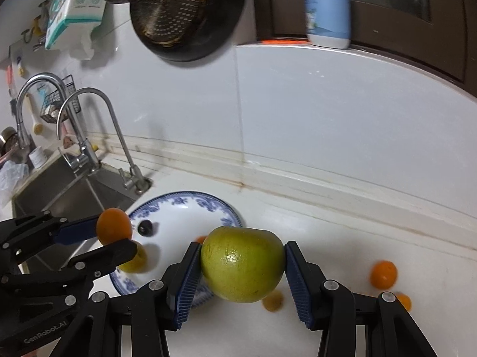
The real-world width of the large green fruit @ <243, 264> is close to 4.5cm.
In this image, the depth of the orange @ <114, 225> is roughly 12.9cm.
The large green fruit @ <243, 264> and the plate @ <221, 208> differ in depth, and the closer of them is the large green fruit.
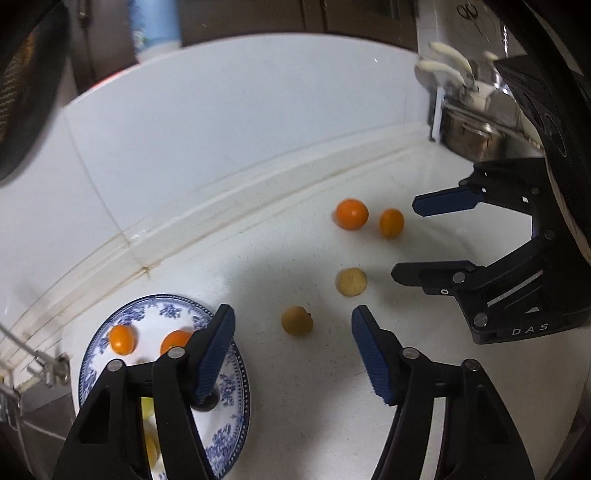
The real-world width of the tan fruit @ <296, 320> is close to 2.6cm.
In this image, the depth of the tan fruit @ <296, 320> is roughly 18.1cm.
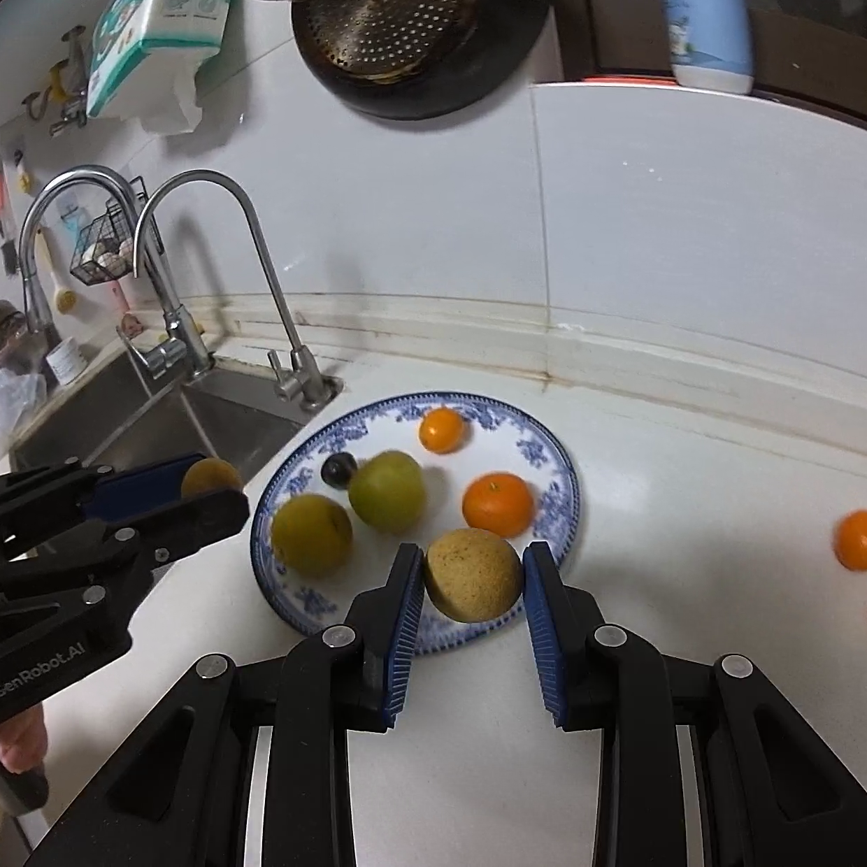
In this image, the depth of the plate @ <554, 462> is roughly 28.0cm.
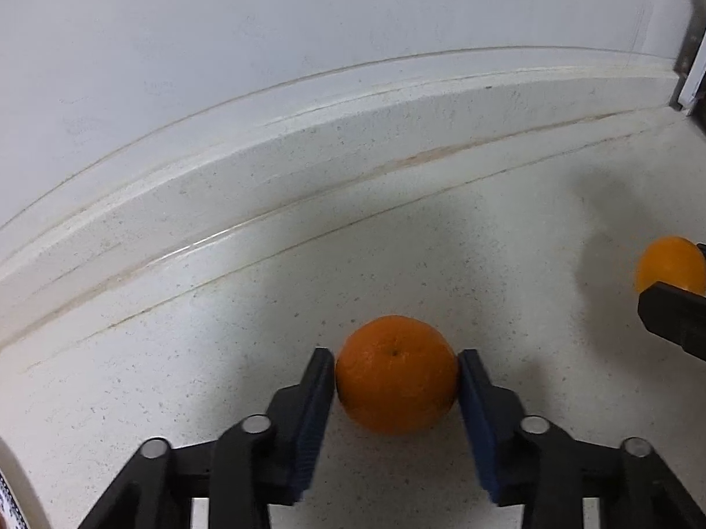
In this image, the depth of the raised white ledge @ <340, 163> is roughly 18.0cm.
